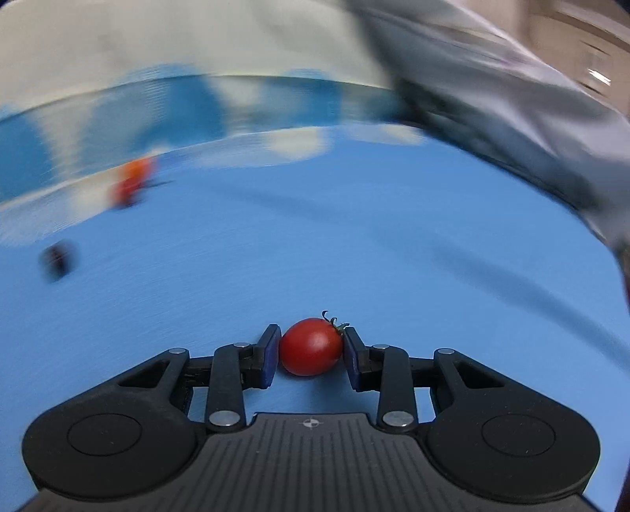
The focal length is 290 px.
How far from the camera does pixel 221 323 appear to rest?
168mm

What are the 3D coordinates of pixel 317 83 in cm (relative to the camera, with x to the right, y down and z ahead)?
(1.1, -37.7, 53.1)

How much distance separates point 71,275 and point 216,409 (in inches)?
8.41

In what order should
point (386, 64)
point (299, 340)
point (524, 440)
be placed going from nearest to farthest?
point (524, 440) → point (299, 340) → point (386, 64)

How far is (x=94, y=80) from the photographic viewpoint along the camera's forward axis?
0.277 m

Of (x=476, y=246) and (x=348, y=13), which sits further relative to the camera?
(x=348, y=13)

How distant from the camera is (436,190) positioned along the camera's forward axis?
362mm

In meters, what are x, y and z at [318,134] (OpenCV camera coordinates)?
(0.012, -0.242, 0.514)

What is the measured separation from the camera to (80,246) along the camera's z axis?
0.212 metres

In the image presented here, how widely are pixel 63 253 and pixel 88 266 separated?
27mm

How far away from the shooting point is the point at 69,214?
253 mm

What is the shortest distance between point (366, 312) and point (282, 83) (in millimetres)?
490

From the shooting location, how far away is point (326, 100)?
566 mm

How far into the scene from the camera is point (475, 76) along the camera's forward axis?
0.506 metres

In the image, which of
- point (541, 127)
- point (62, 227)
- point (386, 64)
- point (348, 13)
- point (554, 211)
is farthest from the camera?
point (386, 64)

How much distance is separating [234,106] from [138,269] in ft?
1.214

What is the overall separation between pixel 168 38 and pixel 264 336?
1.585 feet

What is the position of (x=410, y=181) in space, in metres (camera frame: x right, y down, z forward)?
(0.133, -0.112, 0.375)

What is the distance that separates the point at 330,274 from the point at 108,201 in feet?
0.891

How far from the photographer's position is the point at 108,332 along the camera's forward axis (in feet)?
0.490

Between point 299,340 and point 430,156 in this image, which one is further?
point 430,156

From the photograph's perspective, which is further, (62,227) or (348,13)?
(348,13)

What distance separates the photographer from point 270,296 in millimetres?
189
